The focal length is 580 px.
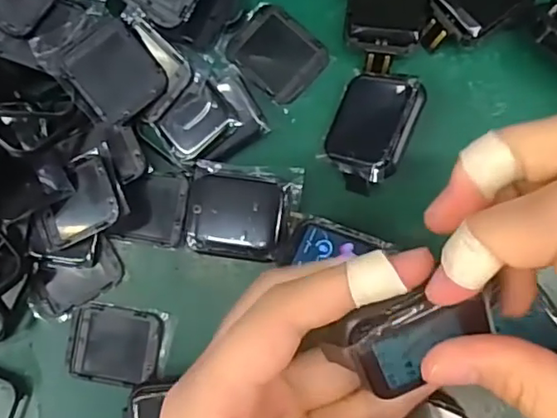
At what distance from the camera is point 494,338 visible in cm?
16.1

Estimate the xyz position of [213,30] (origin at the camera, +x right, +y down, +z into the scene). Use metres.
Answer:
(-0.029, -0.079, 0.253)

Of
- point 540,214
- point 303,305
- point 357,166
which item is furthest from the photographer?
point 357,166

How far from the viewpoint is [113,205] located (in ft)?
0.793

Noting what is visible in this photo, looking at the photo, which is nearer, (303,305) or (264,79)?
(303,305)

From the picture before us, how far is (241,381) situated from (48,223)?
0.137 metres

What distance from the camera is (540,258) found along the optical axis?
0.134m

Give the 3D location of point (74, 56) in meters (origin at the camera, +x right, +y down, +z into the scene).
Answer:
(-0.087, -0.065, 0.241)

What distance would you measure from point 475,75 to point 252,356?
0.171 m

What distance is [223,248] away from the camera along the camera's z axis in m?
0.239

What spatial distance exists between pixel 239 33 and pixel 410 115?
0.085 meters

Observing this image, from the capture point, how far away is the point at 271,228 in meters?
0.240

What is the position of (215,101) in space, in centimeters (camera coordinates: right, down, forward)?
(-2.7, -4.6, 24.6)

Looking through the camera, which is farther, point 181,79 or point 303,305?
point 181,79

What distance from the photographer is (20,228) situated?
0.252 m

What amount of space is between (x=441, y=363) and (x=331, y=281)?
38 mm

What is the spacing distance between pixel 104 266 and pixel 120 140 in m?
0.056

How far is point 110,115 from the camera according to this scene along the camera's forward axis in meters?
0.244

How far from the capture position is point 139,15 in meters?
0.247

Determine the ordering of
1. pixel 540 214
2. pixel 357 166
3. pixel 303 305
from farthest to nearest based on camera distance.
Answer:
pixel 357 166
pixel 303 305
pixel 540 214

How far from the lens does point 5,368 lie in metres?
0.253

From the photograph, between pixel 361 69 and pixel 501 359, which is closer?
pixel 501 359

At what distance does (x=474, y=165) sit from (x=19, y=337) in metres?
0.210
